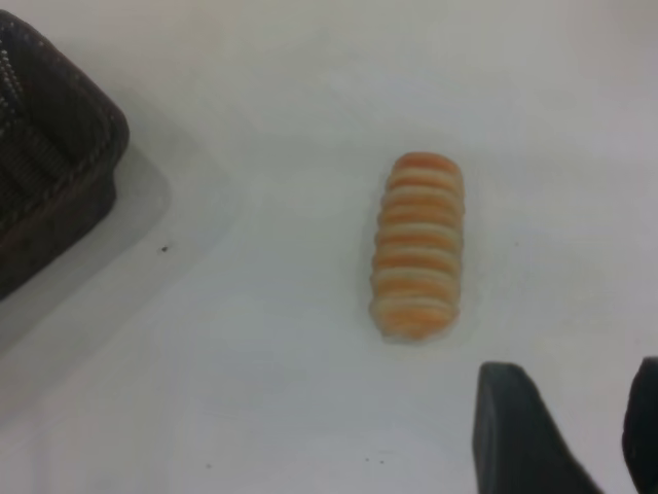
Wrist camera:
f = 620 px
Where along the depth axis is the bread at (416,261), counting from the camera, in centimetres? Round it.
around 43 centimetres
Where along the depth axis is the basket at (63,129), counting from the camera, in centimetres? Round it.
around 50 centimetres
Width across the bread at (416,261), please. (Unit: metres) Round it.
around 0.06 metres
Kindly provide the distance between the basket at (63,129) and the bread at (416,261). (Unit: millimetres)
around 297 millimetres
